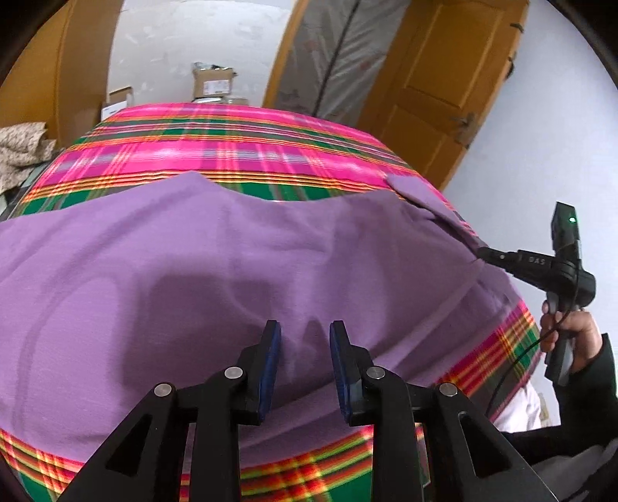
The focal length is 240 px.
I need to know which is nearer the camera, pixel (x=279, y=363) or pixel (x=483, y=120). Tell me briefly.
Of the two, pixel (x=279, y=363) and pixel (x=483, y=120), the one nearest the camera is pixel (x=279, y=363).
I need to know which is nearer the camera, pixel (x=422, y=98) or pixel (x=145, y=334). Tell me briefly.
Of the two, pixel (x=422, y=98) and pixel (x=145, y=334), the one nearest the camera is pixel (x=145, y=334).
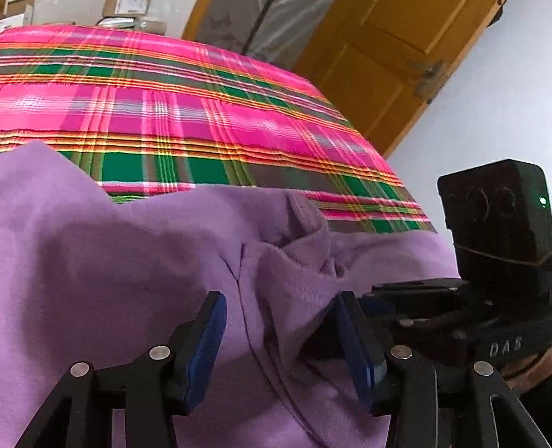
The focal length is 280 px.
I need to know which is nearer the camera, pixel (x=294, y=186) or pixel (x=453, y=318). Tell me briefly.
Of the two, pixel (x=294, y=186) and pixel (x=453, y=318), the one nearest the camera is pixel (x=453, y=318).
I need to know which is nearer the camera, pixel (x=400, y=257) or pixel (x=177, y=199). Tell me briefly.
Of the two, pixel (x=400, y=257) and pixel (x=177, y=199), the one nearest the camera is pixel (x=177, y=199).
